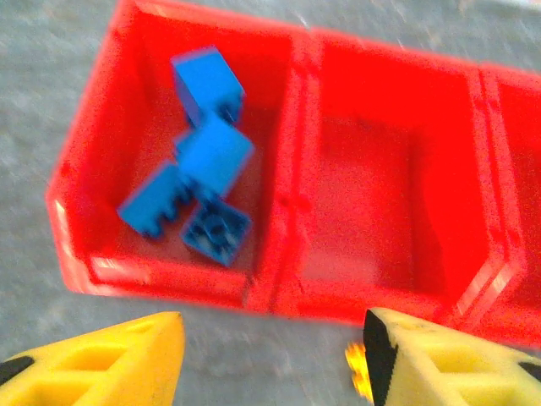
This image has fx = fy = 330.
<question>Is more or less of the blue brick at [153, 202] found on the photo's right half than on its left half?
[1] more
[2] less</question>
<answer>[2]</answer>
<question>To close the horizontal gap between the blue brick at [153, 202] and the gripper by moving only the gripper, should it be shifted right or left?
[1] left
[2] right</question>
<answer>[1]</answer>
